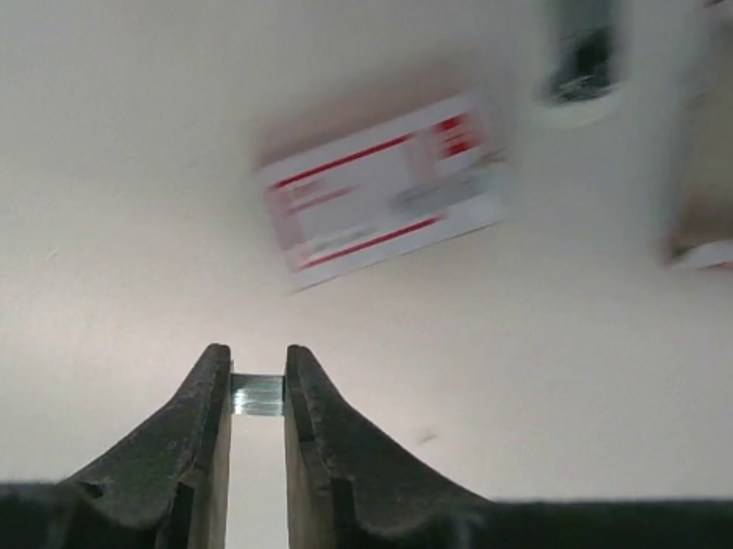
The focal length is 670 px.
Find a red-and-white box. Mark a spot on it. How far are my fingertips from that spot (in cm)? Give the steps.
Where the fingertips would meet: at (257, 358), depth ≈ 14.9 cm
Red-and-white box: at (395, 187), depth ≈ 18.8 cm
Ahead = object depth - fingertip depth = 18.8 - 14.9 = 3.9 cm
Right of the fingertips ≈ 3.8 cm
Down from the fingertips ≈ -4.3 cm
Straight-line distance = sqrt(ahead^2 + right^2 + down^2) = sqrt(3.9^2 + 3.8^2 + (-4.3)^2) = 6.9 cm
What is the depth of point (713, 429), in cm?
22.1
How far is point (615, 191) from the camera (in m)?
0.202
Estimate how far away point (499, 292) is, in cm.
21.2
